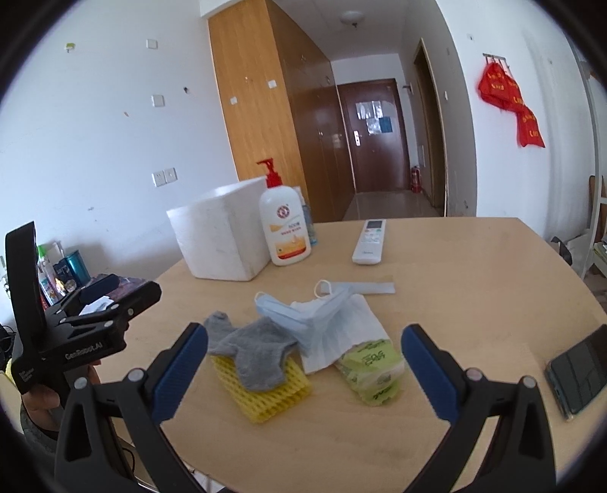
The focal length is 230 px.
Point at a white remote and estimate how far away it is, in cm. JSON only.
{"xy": [367, 252], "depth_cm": 38.6}
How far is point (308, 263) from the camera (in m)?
0.43
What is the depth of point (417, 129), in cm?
285.7
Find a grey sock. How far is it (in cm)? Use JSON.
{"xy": [258, 348], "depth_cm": 21.2}
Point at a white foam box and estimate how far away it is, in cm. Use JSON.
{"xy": [218, 230], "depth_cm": 37.7}
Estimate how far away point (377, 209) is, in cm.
302.6
